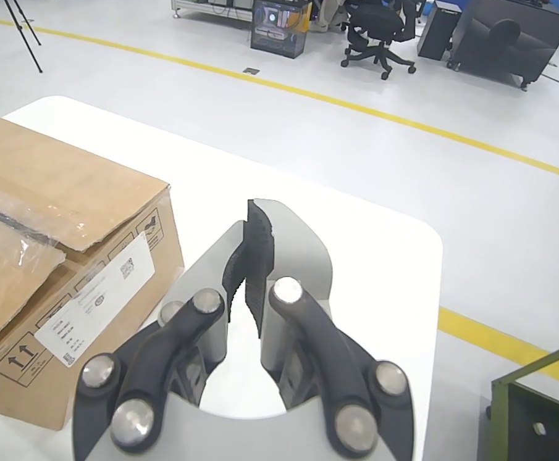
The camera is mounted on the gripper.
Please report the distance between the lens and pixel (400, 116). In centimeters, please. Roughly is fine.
219 cm.

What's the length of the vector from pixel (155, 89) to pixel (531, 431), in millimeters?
2546 mm.

